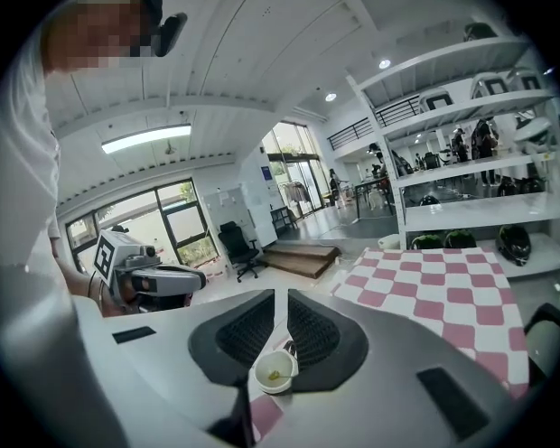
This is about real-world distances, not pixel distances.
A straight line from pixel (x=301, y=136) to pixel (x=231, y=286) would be 6.7 m long.
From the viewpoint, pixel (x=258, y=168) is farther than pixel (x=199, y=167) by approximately 1.1 m.
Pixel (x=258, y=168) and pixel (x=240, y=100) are 2.4 m apart.
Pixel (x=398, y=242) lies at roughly 1.2 m from the camera.
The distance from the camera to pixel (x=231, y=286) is 2.4 m.
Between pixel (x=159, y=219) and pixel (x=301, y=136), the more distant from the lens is pixel (x=301, y=136).
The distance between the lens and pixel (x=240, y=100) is 1.6 m.
